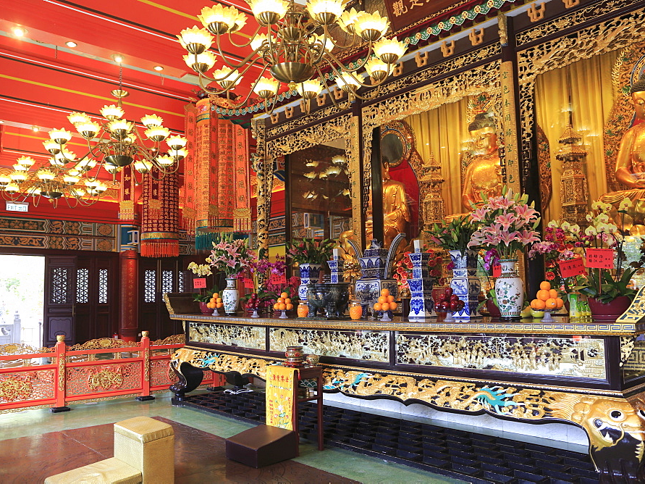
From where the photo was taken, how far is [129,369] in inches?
231

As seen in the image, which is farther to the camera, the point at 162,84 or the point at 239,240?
the point at 162,84

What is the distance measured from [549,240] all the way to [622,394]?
1018 millimetres

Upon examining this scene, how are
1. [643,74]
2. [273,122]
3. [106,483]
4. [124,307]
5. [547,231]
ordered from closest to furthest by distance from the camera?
[106,483]
[547,231]
[643,74]
[273,122]
[124,307]

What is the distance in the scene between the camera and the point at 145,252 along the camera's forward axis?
8.77 m

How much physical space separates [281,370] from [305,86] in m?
2.03

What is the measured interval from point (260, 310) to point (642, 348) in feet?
10.8

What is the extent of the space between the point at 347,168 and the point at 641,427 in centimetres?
410

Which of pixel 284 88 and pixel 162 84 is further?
pixel 162 84

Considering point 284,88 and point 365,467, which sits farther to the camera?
point 284,88

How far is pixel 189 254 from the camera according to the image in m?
13.2

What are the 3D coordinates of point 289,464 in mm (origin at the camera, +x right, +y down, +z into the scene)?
(-209, 1421, 3323)

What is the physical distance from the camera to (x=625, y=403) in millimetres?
2423

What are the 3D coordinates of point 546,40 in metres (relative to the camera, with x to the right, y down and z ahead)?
(1.71, -1.53, 3.96)

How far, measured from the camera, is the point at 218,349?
513 cm

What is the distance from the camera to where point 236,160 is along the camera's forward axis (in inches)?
270

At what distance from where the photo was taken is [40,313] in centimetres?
1542

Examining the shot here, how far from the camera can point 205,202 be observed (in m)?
6.55

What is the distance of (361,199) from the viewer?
532cm

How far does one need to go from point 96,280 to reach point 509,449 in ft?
35.0

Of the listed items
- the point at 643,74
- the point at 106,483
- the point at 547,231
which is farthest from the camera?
the point at 643,74

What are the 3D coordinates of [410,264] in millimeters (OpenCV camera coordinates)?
(864, 225, 5128)

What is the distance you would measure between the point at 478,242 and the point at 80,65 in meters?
5.66
